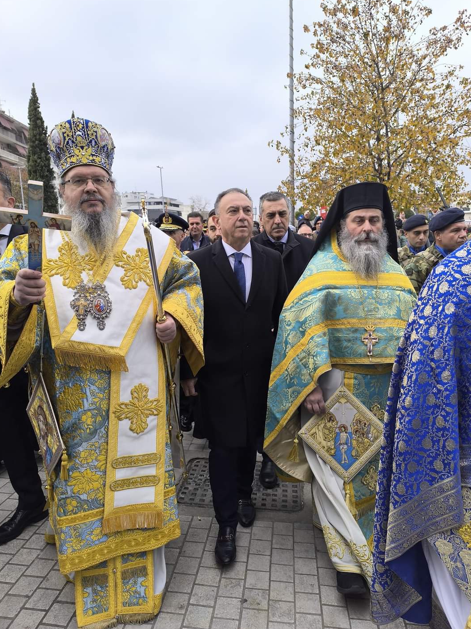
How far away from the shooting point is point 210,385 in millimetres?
2938

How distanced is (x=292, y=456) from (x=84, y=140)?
90.2 inches

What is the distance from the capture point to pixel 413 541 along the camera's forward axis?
152cm

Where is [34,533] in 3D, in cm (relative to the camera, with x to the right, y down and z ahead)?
(-141, 153, 312)

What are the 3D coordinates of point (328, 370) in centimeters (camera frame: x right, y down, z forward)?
(56, 34, 268)

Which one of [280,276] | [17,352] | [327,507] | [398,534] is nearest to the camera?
[398,534]

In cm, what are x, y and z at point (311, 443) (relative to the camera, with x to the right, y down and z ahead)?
(47, 80, 276)

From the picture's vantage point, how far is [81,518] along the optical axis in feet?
7.48

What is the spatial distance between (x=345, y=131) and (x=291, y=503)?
32.0ft

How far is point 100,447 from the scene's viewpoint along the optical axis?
2.31 metres

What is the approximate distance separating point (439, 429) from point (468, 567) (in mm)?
421

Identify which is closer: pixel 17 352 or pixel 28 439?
pixel 17 352

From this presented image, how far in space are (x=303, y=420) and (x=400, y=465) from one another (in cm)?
147

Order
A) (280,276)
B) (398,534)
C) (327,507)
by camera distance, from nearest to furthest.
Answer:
(398,534), (327,507), (280,276)

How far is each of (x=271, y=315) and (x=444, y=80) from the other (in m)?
9.88

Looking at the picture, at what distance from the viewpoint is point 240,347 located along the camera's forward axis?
2.94 meters

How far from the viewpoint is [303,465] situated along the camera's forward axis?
297 centimetres

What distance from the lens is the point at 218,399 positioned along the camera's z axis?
2.93m

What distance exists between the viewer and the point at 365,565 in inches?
97.1

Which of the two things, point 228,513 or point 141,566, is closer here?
point 141,566

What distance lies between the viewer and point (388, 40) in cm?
1024

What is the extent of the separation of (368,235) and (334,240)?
273 millimetres

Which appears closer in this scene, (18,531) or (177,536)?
(177,536)
